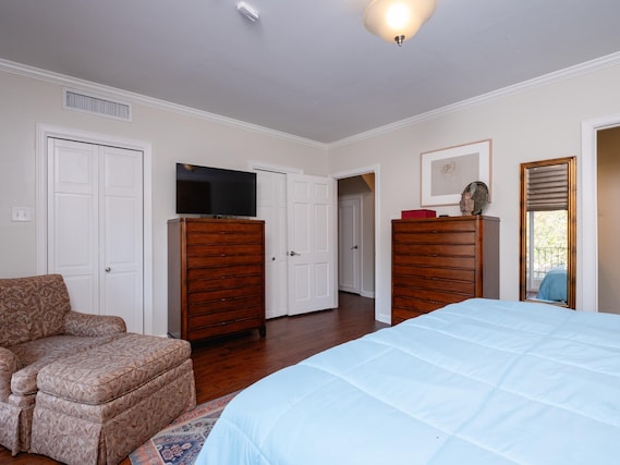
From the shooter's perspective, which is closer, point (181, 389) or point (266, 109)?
point (181, 389)

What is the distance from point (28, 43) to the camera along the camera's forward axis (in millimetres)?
2334

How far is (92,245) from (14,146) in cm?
101

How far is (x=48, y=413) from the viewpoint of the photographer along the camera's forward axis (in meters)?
1.65

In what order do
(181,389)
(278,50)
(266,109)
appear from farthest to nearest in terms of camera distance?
(266,109) > (278,50) > (181,389)

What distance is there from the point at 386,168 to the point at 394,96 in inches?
42.7

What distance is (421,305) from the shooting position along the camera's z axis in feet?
10.6

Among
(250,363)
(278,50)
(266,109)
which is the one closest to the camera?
(278,50)

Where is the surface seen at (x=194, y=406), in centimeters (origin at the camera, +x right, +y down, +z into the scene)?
(-77, 116, 213)

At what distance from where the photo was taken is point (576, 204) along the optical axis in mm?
2749

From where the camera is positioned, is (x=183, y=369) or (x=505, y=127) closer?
(x=183, y=369)

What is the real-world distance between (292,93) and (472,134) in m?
1.93

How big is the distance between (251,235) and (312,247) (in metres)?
1.35

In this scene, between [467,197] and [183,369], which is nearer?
[183,369]

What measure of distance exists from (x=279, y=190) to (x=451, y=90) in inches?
93.3

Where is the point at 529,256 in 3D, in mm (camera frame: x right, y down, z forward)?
(2033, 222, 3007)

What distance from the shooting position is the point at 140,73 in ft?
9.18

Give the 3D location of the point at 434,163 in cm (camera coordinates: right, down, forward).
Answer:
(142, -79, 370)

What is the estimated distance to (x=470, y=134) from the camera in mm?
3412

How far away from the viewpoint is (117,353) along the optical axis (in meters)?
1.85

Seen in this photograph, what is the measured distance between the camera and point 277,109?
362 cm

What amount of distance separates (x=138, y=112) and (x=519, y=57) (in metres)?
3.51

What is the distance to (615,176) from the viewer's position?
12.7 feet
